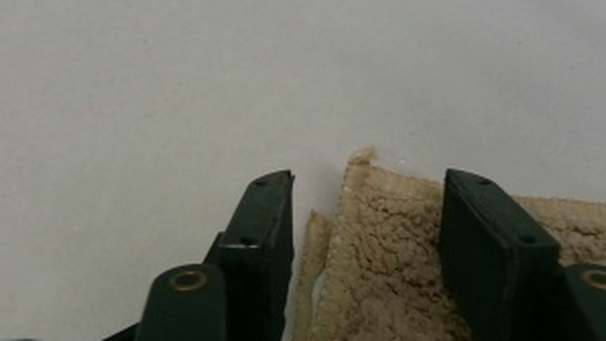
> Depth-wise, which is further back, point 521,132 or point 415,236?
point 521,132
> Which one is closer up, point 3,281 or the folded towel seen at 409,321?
folded towel seen at 409,321
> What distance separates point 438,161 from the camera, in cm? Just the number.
12.5
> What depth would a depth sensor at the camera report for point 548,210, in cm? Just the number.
9.5
